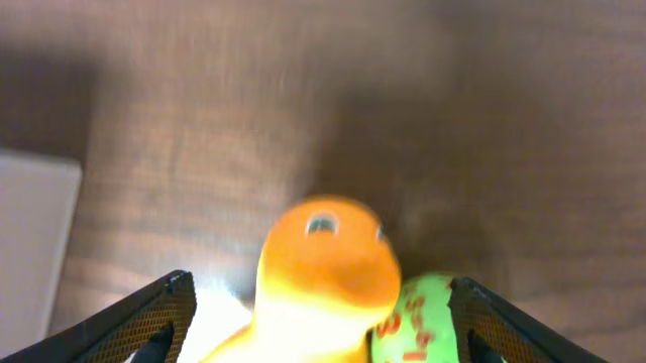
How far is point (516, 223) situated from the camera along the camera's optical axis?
0.187 m

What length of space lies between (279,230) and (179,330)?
0.197 feet

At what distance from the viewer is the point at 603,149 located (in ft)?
0.624

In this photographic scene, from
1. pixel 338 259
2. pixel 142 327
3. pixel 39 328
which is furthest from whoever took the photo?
pixel 39 328

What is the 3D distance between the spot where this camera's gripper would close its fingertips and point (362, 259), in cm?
3.6

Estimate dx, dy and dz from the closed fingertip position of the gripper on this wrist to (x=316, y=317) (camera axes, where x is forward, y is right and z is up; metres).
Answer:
(0.028, -0.001, -0.017)

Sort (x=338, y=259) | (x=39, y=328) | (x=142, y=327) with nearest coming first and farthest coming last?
(x=142, y=327), (x=338, y=259), (x=39, y=328)

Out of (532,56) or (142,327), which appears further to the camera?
(532,56)

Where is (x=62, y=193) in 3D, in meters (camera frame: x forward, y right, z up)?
(0.189, -0.151, -0.008)

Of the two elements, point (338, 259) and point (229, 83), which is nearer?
point (338, 259)

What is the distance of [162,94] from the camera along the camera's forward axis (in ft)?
0.639

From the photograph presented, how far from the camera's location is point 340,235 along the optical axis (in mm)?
128

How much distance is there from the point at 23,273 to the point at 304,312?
0.177 meters

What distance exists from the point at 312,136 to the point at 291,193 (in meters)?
0.035

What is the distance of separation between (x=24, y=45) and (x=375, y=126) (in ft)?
0.718

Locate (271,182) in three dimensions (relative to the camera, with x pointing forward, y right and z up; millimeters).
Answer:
(190, -28, -1)

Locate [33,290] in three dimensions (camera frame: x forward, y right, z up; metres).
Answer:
(0.186, -0.164, -0.064)

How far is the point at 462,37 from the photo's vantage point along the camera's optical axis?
0.197 metres

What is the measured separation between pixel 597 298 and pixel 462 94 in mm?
139

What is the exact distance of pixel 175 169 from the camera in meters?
0.191

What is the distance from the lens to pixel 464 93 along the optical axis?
0.194 m

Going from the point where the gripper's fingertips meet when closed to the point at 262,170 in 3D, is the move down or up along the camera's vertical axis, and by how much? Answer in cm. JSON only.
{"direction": "up", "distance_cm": 4.0}

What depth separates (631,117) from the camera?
0.192 m

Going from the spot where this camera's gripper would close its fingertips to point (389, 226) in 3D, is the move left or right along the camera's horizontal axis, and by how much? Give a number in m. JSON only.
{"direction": "right", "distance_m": 0.040}

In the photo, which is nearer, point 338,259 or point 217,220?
point 338,259

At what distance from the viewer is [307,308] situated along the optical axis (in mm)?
122

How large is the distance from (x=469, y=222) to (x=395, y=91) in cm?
8.8
